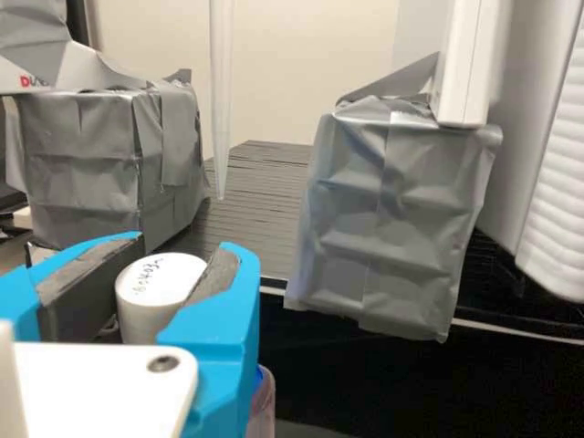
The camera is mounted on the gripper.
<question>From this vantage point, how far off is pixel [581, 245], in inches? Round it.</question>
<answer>7 inches</answer>
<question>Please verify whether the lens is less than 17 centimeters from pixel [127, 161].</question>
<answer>no</answer>
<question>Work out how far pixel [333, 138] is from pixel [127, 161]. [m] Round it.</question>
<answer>0.14 meters</answer>
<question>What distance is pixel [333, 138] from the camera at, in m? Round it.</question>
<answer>0.20 meters</answer>
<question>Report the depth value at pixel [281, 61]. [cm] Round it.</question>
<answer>89 centimeters</answer>
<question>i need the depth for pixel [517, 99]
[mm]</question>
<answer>218 millimeters</answer>
